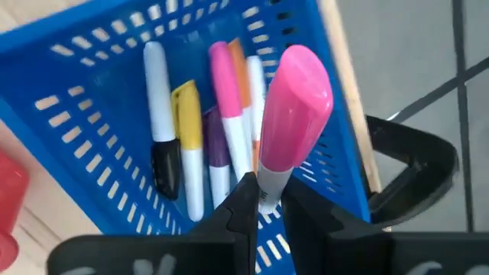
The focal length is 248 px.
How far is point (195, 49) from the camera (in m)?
0.14
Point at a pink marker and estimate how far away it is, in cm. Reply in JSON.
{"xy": [294, 108], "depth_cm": 5.9}
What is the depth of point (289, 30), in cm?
11.3
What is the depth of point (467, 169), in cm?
175.9
